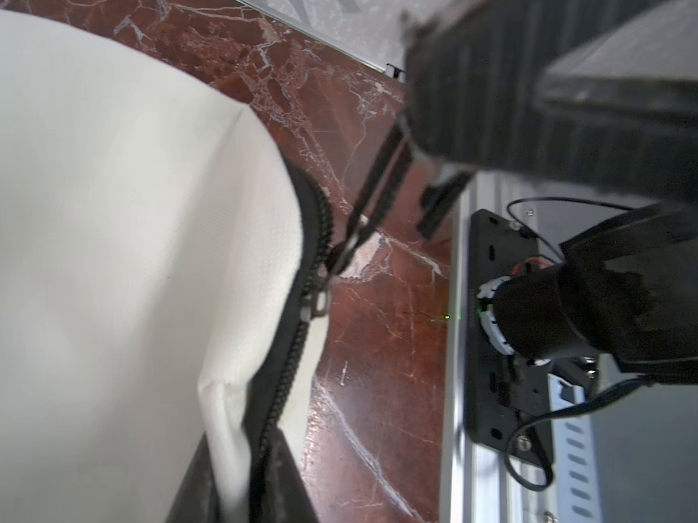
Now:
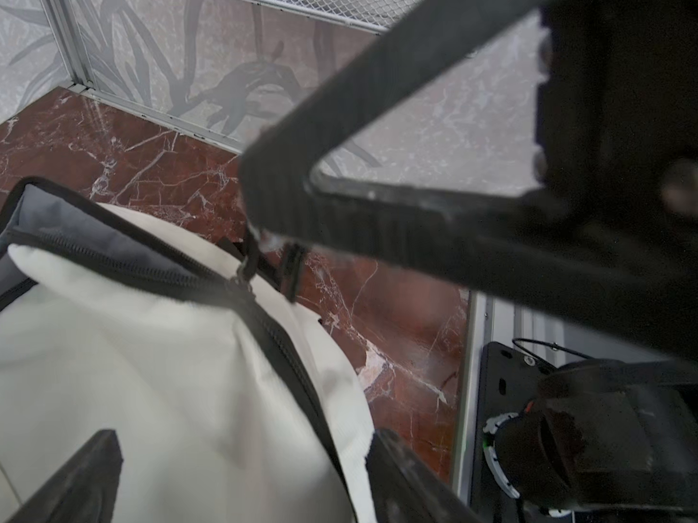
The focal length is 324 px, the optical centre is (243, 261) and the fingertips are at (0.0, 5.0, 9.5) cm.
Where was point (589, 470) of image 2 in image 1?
[657, 329]
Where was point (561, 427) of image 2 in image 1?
[618, 287]
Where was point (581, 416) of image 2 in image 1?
[652, 272]
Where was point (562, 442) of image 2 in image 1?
[617, 302]
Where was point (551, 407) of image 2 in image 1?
[611, 268]
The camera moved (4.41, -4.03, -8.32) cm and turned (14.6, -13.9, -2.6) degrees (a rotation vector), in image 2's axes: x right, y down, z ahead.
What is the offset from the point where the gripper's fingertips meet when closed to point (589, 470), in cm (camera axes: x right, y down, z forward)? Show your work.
In image 1: (657, 329)
Lens distortion: small
Corrected for the turn = (657, 329) rotated by (-14.6, 13.9, 2.6) degrees = (1061, 528)
Disparity in x = 1061 - 589 = 472 px
Pixels from centre = 1061 - 243 = 818 px
Depth = (focal length * move right - pixels from centre * move ahead) / disparity = (324 * 4.41 - 818 * (-8.32)) / 472 = (1428.84 - (-6805.76)) / 472 = 8234.6 / 472 = 17.4 cm
Right of the camera: about 18.7 cm
Down from the camera: about 10.5 cm
From the fingertips = (right, down, depth) - fingertips = (18.7, 10.5, 17.4) - (0.0, 5.0, 9.5) = (18.7, 5.5, 7.9) cm
Is that point where the fingertips would close? no
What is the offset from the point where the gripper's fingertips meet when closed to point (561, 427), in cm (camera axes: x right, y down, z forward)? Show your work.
In image 1: (618, 287)
Lens distortion: small
Corrected for the turn = (618, 287) rotated by (-14.6, 13.9, 2.6) degrees = (928, 438)
Disparity in x = 928 - 561 = 367 px
Pixels from centre = 928 - 243 = 685 px
Depth = (focal length * move right - pixels from centre * move ahead) / disparity = (324 * 4.41 - 685 * (-8.32)) / 367 = (1428.84 - (-5699.2)) / 367 = 7128.04 / 367 = 19.4 cm
Right of the camera: about 19.2 cm
Down from the camera: about 9.3 cm
From the fingertips = (right, down, depth) - fingertips = (19.2, 9.3, 19.4) - (0.0, 5.0, 9.5) = (19.2, 4.3, 9.9) cm
Is that point where the fingertips would close? no
